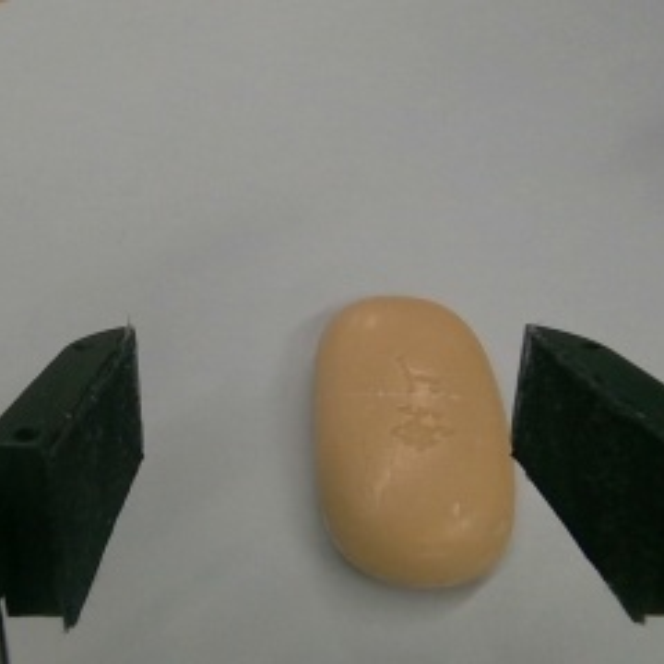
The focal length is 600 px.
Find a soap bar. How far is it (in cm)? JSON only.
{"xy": [413, 432], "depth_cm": 16.6}
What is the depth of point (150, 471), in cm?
18.2
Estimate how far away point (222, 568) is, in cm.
16.6
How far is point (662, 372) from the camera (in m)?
0.210
